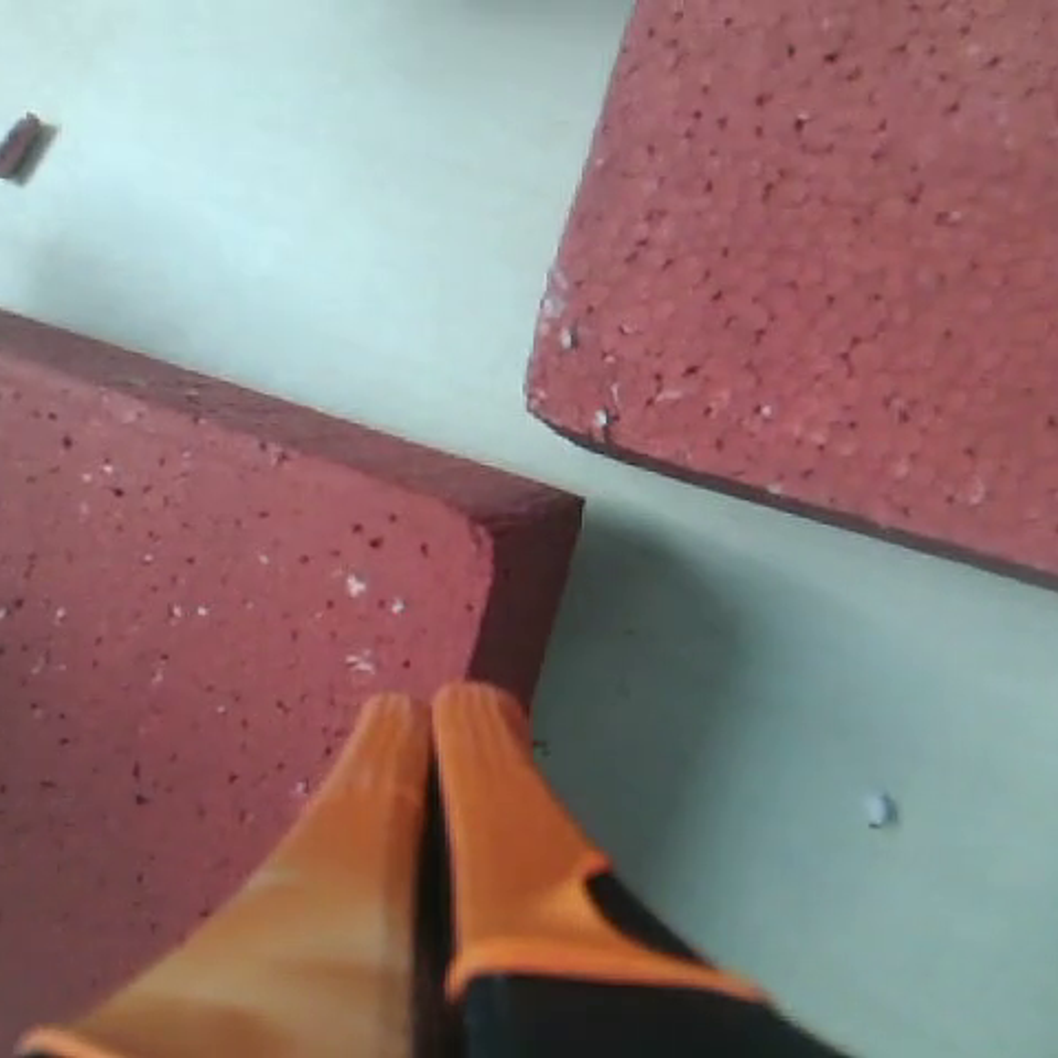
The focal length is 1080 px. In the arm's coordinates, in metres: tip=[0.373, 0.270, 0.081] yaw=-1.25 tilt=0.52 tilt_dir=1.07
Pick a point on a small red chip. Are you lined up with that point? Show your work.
Small red chip: pixel (14, 144)
Spot straight below the gripper: (615, 661)
Error right in the image ≈ -0.147 m
Error up in the image ≈ 0.114 m
Image right, in the arm's axes = (cos(yaw), sin(yaw)) = (cos(-1.25), sin(-1.25)) = (0.315, -0.949)
Image up, in the arm's axes = (-sin(yaw), cos(yaw)) = (0.949, 0.315)
Move = error right × image right + error up × image up = -0.147 × (0.315, -0.949) + 0.114 × (0.949, 0.315) = (0.062, 0.175) m
Target = tip + move = (0.373, 0.270) + (0.062, 0.175) = (0.435, 0.445) m
Length of the move = √(0.062² + 0.175²) = 0.186 m
Lined up (within 0.02 m)? 0.186 ≥ 0.02, so no
